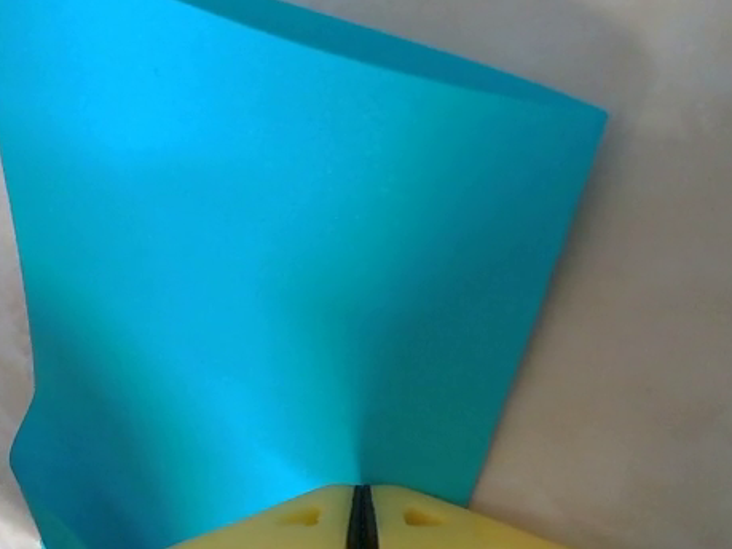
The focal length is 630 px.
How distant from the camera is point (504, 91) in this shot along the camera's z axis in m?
0.064

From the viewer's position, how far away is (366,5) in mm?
71

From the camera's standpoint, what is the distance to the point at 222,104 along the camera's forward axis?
83mm

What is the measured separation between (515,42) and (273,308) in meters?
0.049

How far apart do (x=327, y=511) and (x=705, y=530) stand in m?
0.044

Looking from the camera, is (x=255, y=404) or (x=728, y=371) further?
(x=255, y=404)

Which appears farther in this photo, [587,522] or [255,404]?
[255,404]

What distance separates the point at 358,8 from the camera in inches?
2.84

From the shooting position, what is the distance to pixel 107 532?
142 mm

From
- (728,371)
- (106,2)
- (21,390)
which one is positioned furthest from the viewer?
(21,390)

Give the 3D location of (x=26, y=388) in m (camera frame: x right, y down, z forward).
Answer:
(-0.079, 0.027, 0.145)

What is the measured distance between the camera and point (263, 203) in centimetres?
8.5

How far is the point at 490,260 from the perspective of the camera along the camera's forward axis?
7.0cm

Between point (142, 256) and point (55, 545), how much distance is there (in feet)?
0.339

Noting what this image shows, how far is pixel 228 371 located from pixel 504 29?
66 mm

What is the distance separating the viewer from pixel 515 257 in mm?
68

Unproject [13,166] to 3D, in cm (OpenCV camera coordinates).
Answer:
(-6.7, -2.0, 11.8)

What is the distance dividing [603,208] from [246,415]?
0.214ft

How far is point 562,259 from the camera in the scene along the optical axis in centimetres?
6.8

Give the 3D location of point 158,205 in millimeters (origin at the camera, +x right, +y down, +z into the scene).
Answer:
(-32, -11, 97)

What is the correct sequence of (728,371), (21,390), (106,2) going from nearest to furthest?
(728,371)
(106,2)
(21,390)

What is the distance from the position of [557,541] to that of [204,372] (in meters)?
0.060

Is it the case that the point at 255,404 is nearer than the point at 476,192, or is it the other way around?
the point at 476,192
